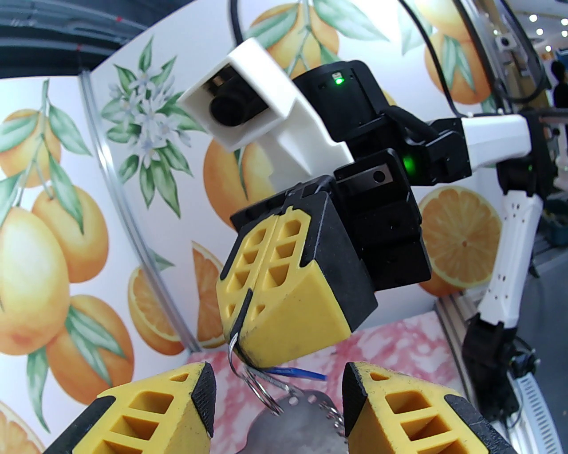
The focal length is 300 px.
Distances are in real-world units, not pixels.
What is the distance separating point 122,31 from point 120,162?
2.137 metres

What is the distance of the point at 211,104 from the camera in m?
0.124

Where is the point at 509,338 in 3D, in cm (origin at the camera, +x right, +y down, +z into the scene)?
(33.4, 16.0, 30.3)

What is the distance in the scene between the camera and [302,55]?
0.565 metres

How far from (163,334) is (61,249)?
15.49 inches

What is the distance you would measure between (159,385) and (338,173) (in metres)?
0.124

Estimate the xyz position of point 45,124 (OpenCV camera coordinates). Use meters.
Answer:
(-0.586, -0.263, 0.536)

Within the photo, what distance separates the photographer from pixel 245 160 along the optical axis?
66.8 cm

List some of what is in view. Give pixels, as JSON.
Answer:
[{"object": "thin blue key", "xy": [294, 371]}, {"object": "keyring", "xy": [264, 395]}]

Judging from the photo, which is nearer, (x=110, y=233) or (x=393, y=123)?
(x=393, y=123)

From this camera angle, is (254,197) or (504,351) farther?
(254,197)

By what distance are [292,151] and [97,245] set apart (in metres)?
0.689

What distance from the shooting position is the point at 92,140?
0.699 m

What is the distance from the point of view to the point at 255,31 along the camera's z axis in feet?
1.852

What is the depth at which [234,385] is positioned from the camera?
25.11 inches

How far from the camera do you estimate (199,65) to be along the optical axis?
2.017 ft

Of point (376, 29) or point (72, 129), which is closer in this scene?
point (376, 29)

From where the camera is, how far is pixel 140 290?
76.3cm
